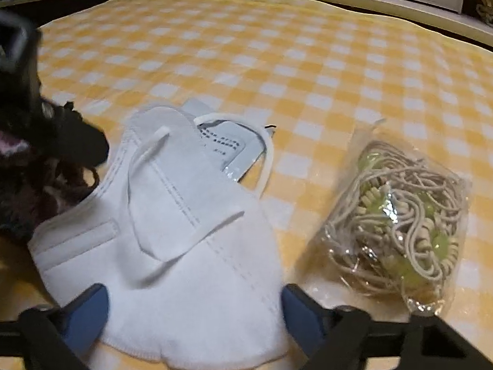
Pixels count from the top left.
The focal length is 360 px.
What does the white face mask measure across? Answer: roughly 10.4 centimeters
